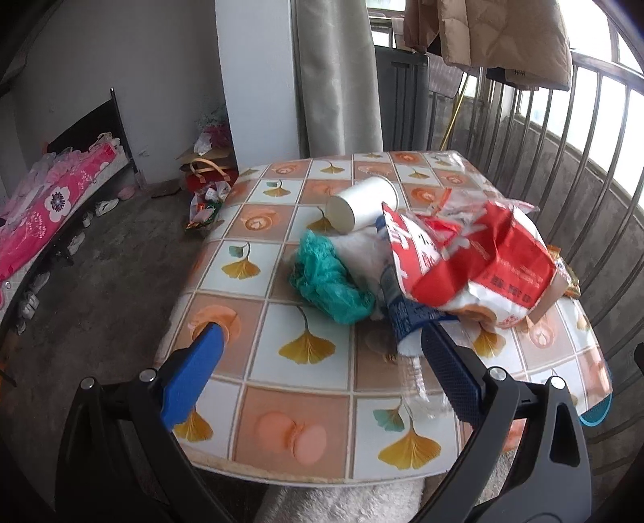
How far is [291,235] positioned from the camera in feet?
1.163

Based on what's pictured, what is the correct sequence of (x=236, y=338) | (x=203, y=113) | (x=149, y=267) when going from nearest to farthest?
(x=236, y=338)
(x=149, y=267)
(x=203, y=113)

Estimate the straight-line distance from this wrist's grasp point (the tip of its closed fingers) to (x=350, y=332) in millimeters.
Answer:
120

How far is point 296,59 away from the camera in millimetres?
656

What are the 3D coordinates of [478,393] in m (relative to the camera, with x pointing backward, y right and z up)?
(-0.058, 0.049, -0.044)

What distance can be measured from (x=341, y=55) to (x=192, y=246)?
109.0cm

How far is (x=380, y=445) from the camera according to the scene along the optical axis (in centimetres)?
15.5

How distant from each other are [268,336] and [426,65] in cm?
105.5

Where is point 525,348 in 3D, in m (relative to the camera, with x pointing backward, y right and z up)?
(-0.197, 0.231, -0.106)

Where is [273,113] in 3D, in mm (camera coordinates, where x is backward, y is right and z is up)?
(-813, -185, 537)

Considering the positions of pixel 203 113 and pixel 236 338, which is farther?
pixel 203 113

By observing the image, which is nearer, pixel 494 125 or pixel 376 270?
pixel 376 270

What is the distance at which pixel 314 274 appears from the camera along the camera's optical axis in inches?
9.42

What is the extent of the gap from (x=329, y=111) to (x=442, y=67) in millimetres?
807

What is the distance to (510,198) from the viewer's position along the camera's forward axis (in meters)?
1.107

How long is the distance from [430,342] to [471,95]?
181.1cm

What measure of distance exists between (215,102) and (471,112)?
1727 millimetres

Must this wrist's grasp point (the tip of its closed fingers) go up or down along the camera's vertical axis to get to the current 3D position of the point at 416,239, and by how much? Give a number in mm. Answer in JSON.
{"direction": "up", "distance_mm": 51}

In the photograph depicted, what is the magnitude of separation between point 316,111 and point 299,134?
0.131 meters

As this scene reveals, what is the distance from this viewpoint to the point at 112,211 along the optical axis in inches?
60.87

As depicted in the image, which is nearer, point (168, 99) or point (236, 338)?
point (236, 338)

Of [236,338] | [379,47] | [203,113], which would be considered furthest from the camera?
[203,113]

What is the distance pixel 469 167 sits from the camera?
55.1 centimetres

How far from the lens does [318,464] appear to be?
14.6 centimetres

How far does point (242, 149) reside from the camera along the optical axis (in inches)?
37.22

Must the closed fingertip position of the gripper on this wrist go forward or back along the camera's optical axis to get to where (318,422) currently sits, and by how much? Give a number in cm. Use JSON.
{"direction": "forward", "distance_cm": 4.4}

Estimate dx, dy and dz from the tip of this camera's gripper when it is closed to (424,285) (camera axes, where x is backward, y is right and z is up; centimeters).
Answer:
(-2.1, 6.7, 1.5)
